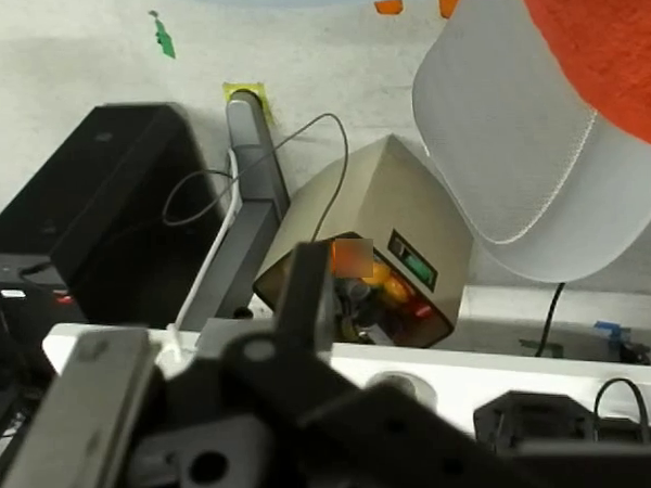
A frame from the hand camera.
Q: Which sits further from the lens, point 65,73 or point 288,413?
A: Point 65,73
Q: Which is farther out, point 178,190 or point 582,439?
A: Point 178,190
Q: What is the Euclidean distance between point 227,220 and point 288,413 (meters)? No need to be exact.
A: 1.5 metres
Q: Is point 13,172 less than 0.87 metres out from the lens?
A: No
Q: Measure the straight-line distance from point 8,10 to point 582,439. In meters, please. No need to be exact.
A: 1.3 metres
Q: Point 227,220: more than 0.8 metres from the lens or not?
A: Yes
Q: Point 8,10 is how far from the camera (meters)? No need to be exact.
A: 1.6 metres
